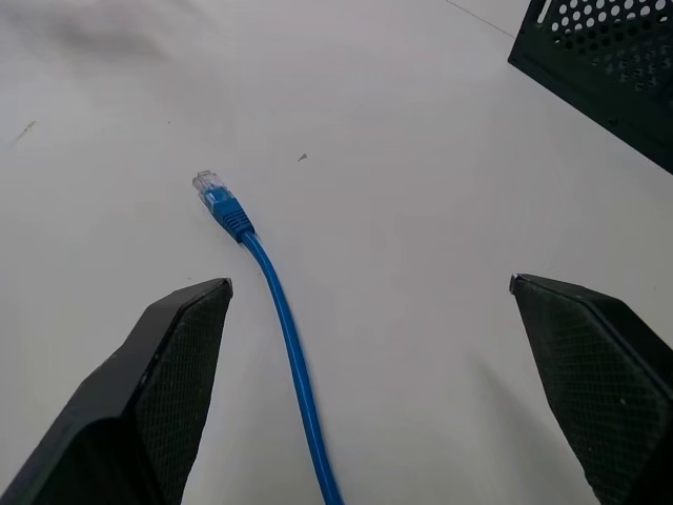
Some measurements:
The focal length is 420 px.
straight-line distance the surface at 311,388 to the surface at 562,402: 7.9 cm.
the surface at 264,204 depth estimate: 19.7 cm.
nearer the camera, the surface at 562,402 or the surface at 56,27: The surface at 562,402.
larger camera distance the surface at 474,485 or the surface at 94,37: The surface at 94,37.
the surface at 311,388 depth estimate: 13.8 cm.
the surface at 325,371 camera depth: 14.2 cm.
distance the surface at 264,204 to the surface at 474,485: 14.0 cm.
